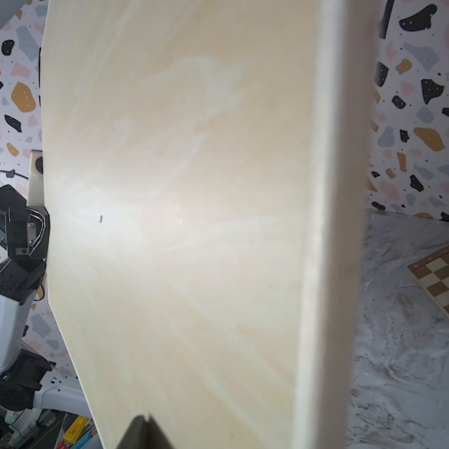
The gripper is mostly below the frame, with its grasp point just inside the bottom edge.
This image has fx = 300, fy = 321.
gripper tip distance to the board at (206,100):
9 cm.
